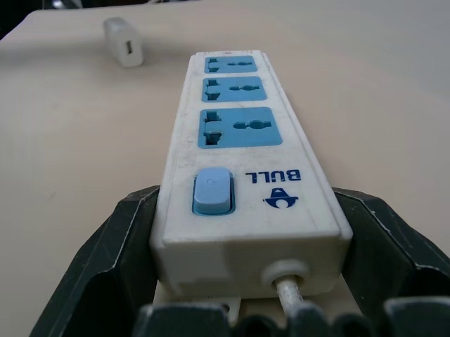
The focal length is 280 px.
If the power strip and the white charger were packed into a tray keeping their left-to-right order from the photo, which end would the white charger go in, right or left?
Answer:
left
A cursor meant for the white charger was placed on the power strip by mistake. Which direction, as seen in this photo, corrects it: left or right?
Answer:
left
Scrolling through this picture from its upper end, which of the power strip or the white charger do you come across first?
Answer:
the white charger
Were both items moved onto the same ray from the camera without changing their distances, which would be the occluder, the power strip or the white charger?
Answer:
the power strip
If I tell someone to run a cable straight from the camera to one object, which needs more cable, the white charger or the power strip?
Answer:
the white charger
